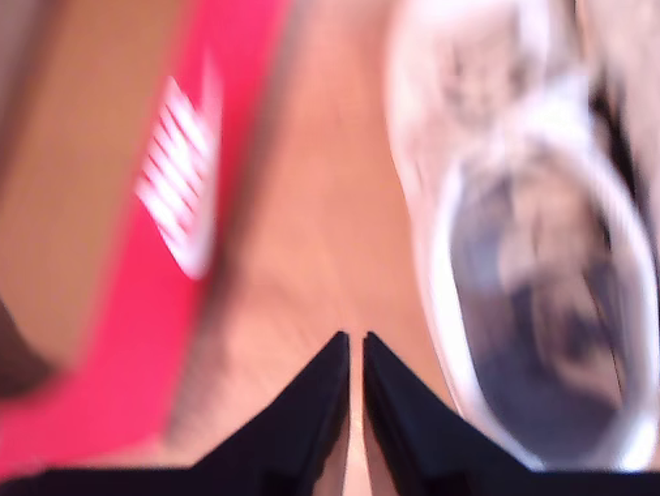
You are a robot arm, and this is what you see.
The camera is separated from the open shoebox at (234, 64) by 31.4 cm.
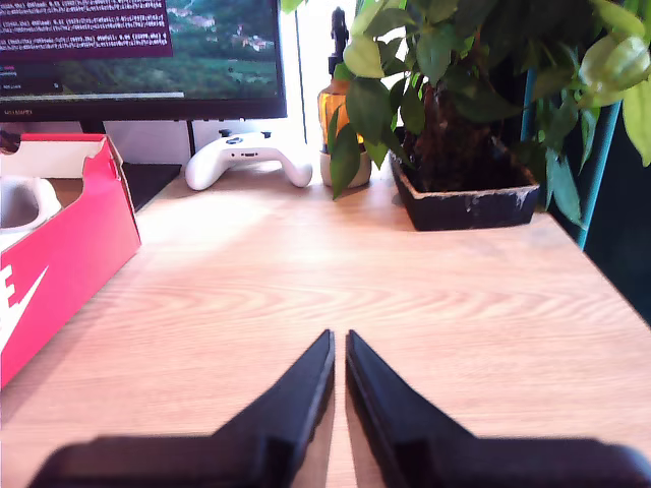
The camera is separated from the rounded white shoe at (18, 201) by 36.7 cm.
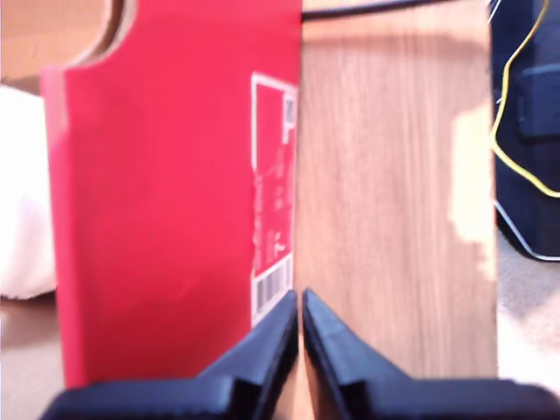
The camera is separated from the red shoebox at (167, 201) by 9.4 cm.
